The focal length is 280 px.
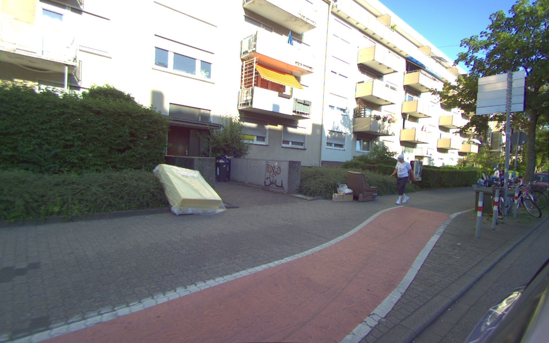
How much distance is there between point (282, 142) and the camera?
1844 centimetres

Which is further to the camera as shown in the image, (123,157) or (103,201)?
(123,157)

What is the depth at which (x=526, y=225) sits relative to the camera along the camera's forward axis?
7261 mm

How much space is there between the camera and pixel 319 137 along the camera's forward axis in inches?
812

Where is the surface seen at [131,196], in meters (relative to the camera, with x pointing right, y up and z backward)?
(-2.92, -0.57, -5.95)

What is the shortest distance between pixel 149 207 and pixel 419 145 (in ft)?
106

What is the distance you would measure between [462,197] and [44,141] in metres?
14.8

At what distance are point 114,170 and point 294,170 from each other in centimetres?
586

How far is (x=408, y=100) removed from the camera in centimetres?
2826

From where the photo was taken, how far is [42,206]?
4892 millimetres

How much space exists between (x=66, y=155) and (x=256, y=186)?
20.7 feet

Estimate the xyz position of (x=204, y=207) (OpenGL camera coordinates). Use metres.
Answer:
(-1.50, -0.85, -6.44)

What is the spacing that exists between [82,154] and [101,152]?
426 millimetres

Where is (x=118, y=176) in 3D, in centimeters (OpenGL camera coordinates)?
(-338, -18, -631)

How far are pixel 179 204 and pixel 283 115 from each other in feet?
42.0

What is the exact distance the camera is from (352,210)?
7822 millimetres

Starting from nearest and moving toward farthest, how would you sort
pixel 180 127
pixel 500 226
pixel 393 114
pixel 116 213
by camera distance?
pixel 116 213 → pixel 500 226 → pixel 180 127 → pixel 393 114

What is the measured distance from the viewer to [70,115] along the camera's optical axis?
23.0 feet

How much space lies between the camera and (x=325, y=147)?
69.3 feet

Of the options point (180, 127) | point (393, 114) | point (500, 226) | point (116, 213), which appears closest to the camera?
point (116, 213)

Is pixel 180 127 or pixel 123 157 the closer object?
pixel 123 157

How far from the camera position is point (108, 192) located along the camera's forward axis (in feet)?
19.1

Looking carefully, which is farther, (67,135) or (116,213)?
(67,135)
